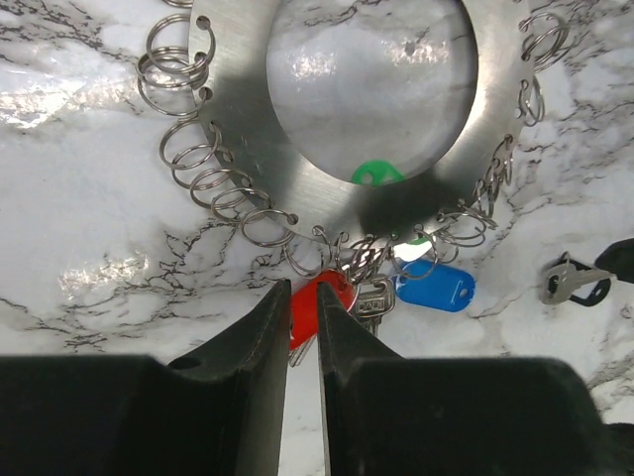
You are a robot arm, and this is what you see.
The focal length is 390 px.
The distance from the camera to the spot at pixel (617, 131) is 7.8 in.
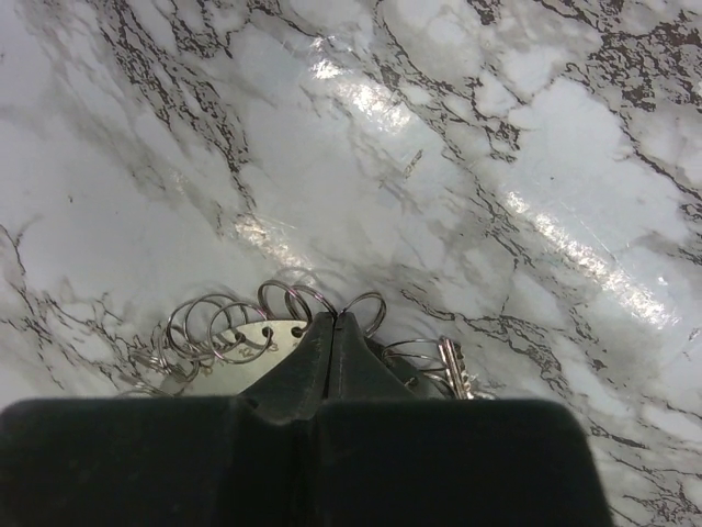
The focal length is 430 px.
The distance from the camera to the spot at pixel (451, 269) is 5.9 in.
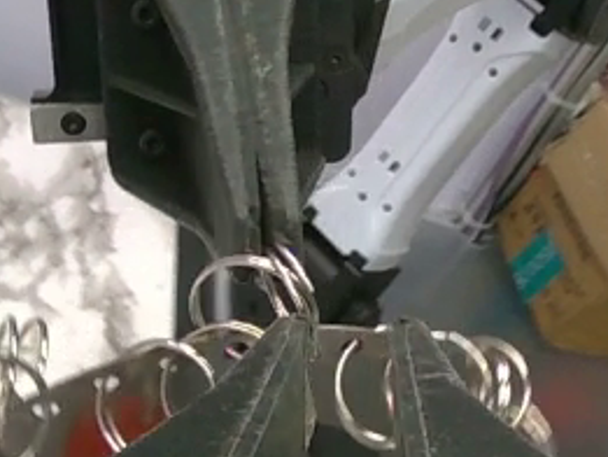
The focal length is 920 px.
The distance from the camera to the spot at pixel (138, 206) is 31.2 in.
